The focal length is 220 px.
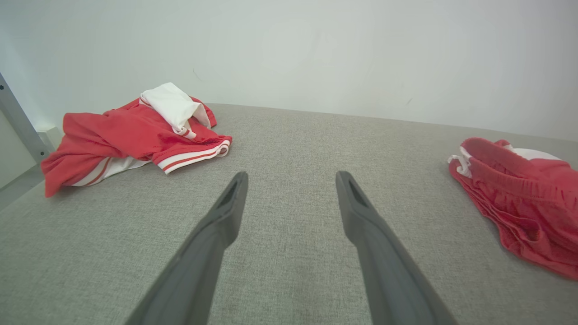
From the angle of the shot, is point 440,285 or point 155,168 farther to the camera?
point 155,168

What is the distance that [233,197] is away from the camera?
9.0 cm

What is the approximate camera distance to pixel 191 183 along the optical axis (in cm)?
25.1

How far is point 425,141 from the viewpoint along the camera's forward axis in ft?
1.163

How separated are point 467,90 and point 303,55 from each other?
436mm

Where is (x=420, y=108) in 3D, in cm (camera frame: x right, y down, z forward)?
(35.7, -17.4, 59.5)

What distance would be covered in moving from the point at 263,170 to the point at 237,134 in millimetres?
107

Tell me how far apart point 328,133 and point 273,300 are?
264mm

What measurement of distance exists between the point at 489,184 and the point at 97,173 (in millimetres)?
444

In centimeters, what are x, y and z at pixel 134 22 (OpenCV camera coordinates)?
(-39.3, -37.8, 53.4)

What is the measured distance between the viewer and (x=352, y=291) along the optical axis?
169 mm

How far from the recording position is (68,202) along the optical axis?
0.747 feet

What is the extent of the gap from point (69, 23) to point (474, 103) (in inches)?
43.49

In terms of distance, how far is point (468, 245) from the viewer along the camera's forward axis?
7.92 inches

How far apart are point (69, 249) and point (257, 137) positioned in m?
0.242

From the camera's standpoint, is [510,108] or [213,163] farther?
[510,108]

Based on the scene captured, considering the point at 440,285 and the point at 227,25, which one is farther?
the point at 227,25

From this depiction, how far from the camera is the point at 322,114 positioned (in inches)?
17.48

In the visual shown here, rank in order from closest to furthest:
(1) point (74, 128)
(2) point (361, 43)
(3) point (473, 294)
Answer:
1. (3) point (473, 294)
2. (1) point (74, 128)
3. (2) point (361, 43)

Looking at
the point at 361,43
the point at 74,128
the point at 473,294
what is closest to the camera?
the point at 473,294

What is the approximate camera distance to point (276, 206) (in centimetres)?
22.7

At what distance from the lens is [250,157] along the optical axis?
0.290 m

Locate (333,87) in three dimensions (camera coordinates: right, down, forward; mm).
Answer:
(114, -224, 584)
